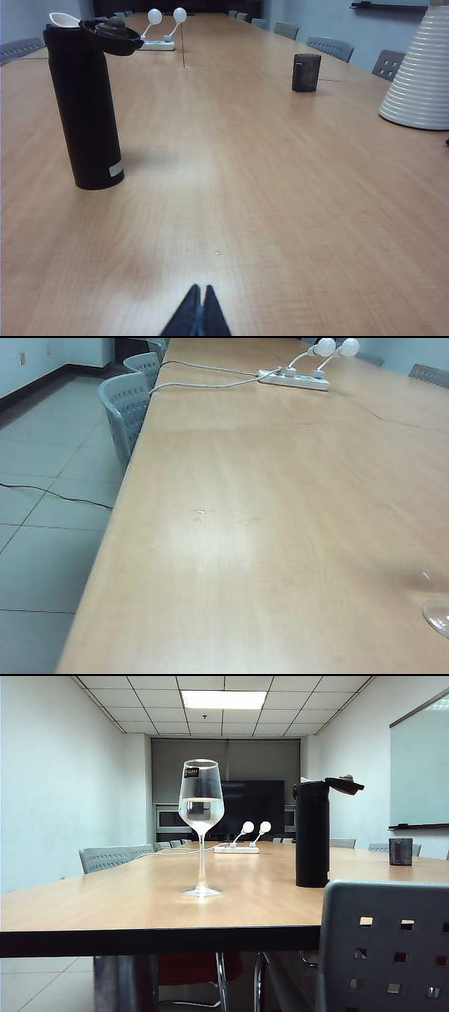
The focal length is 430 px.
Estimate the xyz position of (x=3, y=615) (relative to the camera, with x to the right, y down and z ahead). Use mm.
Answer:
(-797, 396, 1544)

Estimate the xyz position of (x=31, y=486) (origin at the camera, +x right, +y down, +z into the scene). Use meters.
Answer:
(-1.136, -0.112, 2.557)

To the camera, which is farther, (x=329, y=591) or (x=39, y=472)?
(x=39, y=472)

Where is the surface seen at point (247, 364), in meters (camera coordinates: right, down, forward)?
(0.115, -0.713, 2.212)

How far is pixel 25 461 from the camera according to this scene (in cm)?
291.1

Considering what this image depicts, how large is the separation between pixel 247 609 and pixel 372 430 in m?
0.933

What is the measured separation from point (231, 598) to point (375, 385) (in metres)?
1.946

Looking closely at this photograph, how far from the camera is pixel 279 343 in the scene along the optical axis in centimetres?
365.4

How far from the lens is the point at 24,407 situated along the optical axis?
161.07 inches

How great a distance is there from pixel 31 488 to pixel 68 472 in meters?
0.324

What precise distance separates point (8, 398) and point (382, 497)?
3.730 metres

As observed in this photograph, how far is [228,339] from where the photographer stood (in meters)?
3.441

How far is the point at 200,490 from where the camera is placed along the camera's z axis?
634 millimetres

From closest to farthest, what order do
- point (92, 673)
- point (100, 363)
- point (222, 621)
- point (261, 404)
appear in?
1. point (92, 673)
2. point (222, 621)
3. point (261, 404)
4. point (100, 363)

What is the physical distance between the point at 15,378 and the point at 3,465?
1.360 meters

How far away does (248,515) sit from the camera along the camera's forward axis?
574mm

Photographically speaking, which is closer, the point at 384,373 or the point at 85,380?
the point at 384,373

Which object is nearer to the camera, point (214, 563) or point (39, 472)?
point (214, 563)

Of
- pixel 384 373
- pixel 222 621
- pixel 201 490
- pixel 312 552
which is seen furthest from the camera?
pixel 384 373

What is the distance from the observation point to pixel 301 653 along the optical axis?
0.341 metres

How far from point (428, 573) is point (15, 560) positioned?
1797mm

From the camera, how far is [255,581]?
430 mm

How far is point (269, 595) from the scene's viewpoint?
0.410 metres
